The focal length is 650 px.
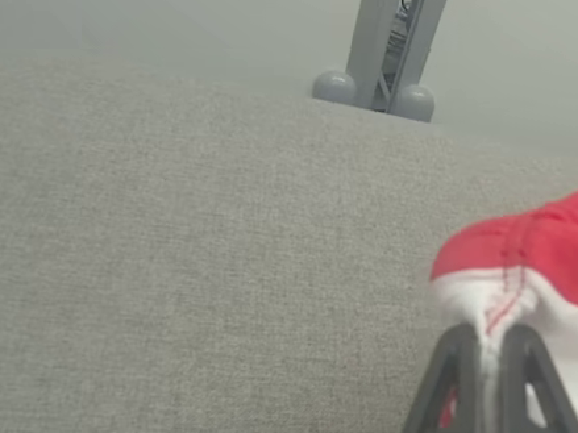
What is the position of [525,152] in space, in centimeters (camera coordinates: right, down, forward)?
(12.9, -3.8, 35.0)

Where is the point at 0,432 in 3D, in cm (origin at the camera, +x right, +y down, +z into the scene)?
(-6.9, 5.4, 18.3)

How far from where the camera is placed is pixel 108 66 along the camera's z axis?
33.9 cm

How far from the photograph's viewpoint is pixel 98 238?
0.241 m

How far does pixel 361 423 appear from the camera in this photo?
0.193 meters

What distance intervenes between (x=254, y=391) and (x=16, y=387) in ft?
0.195

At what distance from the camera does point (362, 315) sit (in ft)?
0.746

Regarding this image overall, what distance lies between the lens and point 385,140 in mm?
334

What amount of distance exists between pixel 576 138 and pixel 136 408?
1.915 feet

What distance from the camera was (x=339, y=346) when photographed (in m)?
0.215

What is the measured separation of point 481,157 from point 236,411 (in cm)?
20.2

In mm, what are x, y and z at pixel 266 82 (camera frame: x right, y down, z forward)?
(-16, -120, 642)

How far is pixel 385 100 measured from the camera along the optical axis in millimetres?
657

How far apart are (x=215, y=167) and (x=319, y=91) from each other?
0.370 metres

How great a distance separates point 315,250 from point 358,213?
0.110ft

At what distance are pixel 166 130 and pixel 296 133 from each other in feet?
0.183

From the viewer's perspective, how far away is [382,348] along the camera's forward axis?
8.51 inches

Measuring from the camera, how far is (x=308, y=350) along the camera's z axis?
0.212 metres
